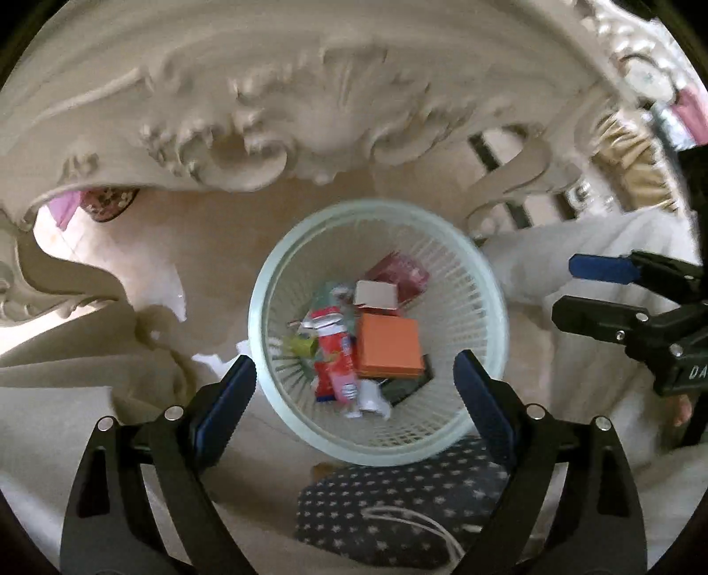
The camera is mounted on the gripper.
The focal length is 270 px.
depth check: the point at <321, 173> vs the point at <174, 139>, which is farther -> point at <321, 173>
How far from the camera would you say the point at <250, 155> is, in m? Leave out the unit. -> 0.16
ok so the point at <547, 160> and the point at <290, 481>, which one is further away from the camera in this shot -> point at <290, 481>
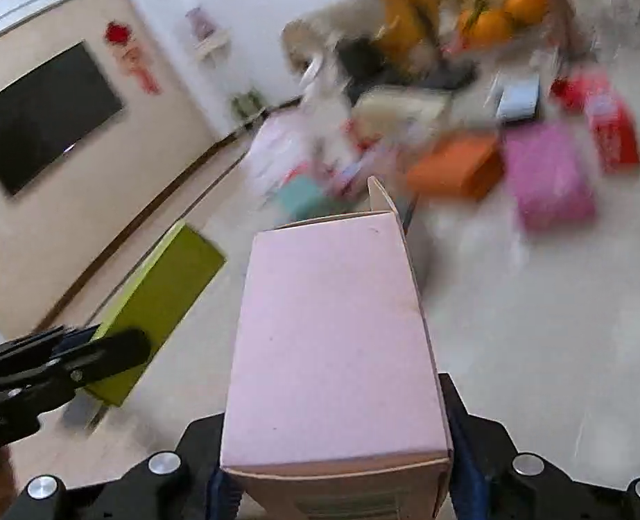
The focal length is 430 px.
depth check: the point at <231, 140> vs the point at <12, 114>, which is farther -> point at <231, 140>
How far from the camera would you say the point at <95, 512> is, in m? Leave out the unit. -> 0.07
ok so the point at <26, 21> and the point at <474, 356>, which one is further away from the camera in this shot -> point at <26, 21>
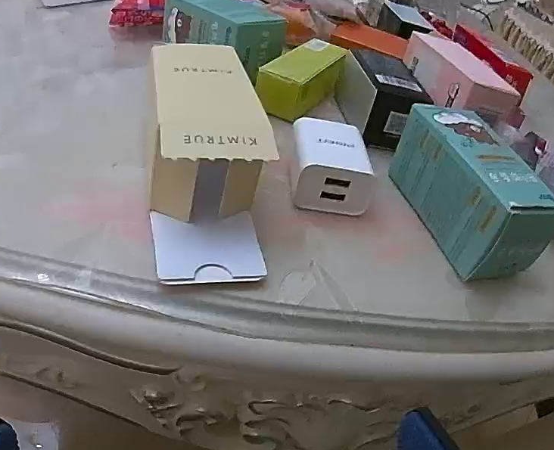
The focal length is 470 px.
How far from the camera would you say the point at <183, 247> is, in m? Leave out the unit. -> 0.18
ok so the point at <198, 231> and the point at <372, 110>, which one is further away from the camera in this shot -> point at <372, 110>
